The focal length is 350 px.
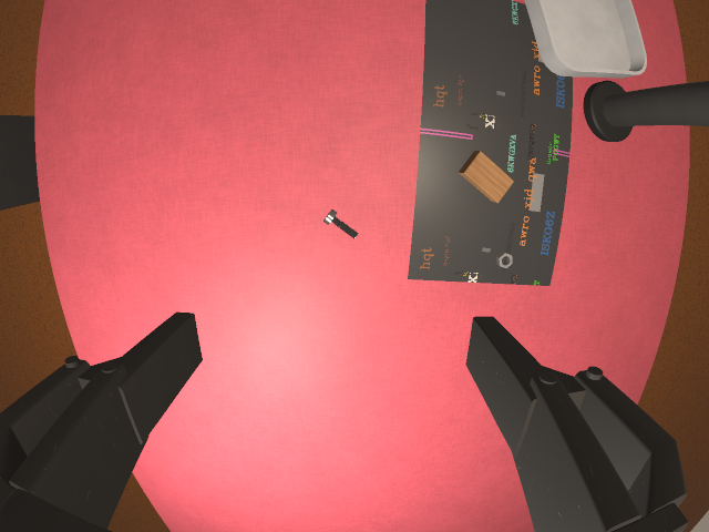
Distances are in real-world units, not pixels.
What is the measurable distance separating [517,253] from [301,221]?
0.293m

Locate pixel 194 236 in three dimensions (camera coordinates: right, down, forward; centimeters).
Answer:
(-21.7, -4.0, 43.9)

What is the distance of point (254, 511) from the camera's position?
2.000 ft

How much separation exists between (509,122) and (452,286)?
0.231m

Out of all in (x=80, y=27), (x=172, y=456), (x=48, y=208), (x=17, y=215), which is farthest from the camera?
(x=17, y=215)

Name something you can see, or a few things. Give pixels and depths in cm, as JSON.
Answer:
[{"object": "bolt", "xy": [339, 224], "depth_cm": 42.1}, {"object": "nut", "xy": [506, 263], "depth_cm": 44.3}, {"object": "block", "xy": [486, 176], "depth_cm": 39.0}]

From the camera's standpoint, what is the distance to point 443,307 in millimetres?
467

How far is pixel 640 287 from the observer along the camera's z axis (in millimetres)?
460

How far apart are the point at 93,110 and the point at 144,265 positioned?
0.830ft

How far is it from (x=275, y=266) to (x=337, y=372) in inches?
7.12

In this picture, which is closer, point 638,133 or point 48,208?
point 638,133

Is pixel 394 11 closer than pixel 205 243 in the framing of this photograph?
Yes

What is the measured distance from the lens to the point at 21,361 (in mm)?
1271

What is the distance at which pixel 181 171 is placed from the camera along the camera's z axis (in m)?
0.413

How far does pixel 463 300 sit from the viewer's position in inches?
18.26

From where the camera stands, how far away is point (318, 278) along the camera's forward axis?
1.493 feet

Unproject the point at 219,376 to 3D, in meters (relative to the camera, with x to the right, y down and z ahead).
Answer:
(-0.211, 0.173, 0.502)

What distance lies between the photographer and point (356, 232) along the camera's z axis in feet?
1.403
